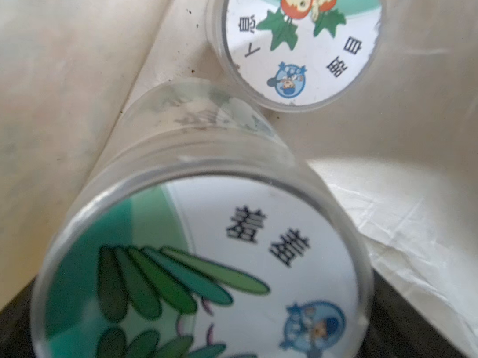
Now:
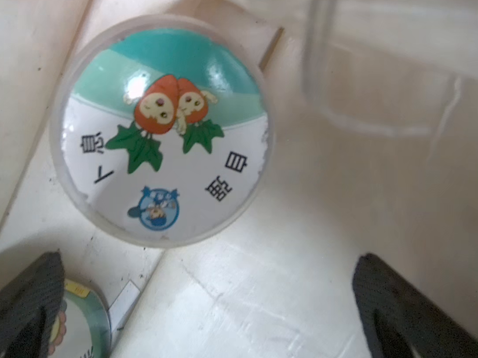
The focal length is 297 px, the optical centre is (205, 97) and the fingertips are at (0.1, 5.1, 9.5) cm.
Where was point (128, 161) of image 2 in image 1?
[272, 40]
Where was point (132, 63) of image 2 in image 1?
out of view
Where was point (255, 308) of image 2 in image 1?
[334, 187]
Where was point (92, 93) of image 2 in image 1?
out of view
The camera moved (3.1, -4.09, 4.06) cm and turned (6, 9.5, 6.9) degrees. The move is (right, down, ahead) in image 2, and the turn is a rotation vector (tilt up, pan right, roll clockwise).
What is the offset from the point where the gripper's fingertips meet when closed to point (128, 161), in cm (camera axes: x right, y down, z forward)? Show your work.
Same point in image 1: (272, 40)
Lens distortion: small, but non-square pixels can throw off triangulation
Estimated depth: about 11.6 cm
Right of the camera: about -3.0 cm
Down from the camera: about 2.3 cm
From the fingertips = (right, down, depth) - fingertips = (-3.0, 2.3, 11.6) - (0.1, 5.1, 9.5) = (-3.1, -2.8, 2.1) cm
Would closing now pinch that exact spot? no
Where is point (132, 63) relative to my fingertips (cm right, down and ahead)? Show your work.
Same point in image 1: out of view, so can't triangulate
Estimated depth: about 11.5 cm
Right of the camera = (x - centre x) * depth / focal length = (132 - 205) * 11.5 / 297 = -2.8 cm
Down from the camera = (y - centre y) * depth / focal length = (63 - 97) * 11.5 / 297 = -1.3 cm
From the fingertips = (right, down, depth) - fingertips = (-2.8, -1.3, 11.5) - (0.1, 5.1, 9.5) = (-2.9, -6.4, 2.0) cm
Would closing now pinch that exact spot? no
